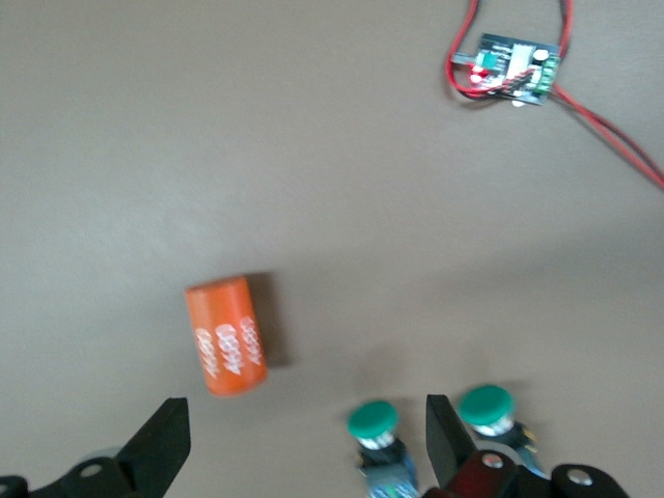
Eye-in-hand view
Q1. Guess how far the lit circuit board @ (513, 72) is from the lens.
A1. 256 mm

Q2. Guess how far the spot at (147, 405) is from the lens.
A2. 350 mm

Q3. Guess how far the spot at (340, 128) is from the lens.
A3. 288 mm

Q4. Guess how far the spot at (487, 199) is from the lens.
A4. 280 mm

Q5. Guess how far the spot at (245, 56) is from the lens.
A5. 290 mm

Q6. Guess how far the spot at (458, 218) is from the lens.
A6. 285 mm

